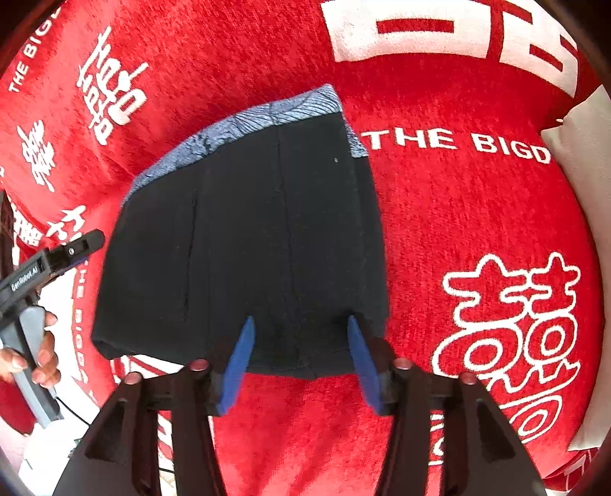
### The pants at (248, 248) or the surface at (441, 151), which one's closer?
The pants at (248, 248).

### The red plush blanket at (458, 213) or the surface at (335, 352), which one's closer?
The surface at (335, 352).

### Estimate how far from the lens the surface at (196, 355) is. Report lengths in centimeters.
13.9 centimeters.

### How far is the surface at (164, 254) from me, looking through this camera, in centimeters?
16.9 centimeters.

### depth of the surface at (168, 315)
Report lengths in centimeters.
15.1 centimeters.

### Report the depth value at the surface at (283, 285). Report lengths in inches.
5.2 inches.

